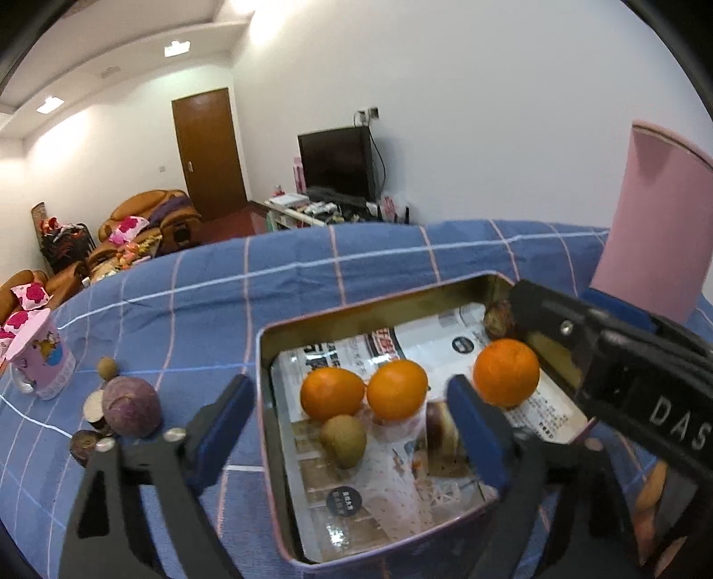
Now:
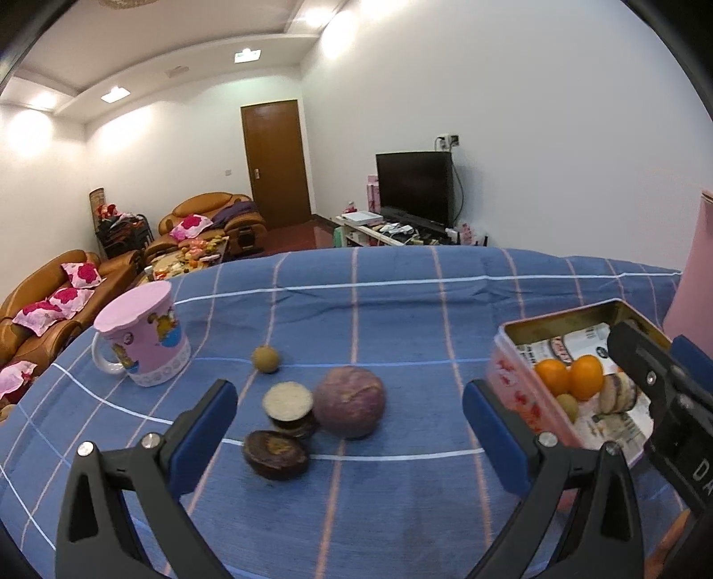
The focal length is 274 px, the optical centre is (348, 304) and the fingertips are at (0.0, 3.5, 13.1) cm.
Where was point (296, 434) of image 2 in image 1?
[104, 432]
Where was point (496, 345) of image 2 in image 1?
[258, 350]
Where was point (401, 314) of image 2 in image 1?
[209, 316]
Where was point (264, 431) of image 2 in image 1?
[86, 430]
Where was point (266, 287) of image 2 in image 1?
[117, 301]
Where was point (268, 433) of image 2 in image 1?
[87, 432]
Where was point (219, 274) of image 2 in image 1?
[92, 293]
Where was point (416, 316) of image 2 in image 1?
[220, 317]
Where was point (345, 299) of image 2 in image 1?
[166, 307]
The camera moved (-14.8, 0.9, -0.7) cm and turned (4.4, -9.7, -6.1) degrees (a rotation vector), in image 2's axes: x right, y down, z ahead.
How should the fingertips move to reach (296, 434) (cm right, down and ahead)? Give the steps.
Match in image 1: (104, 432)
Lens distortion: too large to triangulate
Estimated depth ~ 16.4 cm
Right of the camera ~ -3.5 cm
Down from the camera ~ 8.5 cm
Offset = (right, down, depth) - fingertips = (-3.5, 8.5, 16.4) - (0.0, 3.5, 13.1) = (-3.5, 5.0, 3.3) cm
Is that point where the fingertips would close? no
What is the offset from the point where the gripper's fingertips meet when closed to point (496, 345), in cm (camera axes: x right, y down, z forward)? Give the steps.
Match in image 1: (258, 350)
Lens distortion: too large to triangulate
Estimated depth ~ 18.6 cm
Right of the camera ~ 11.3 cm
Down from the camera ~ 3.1 cm
Offset = (right, down, depth) - fingertips = (11.3, 3.1, 18.6) - (0.0, 3.5, 13.1) = (11.3, -0.4, 5.5) cm
Is that point where the fingertips would close? no
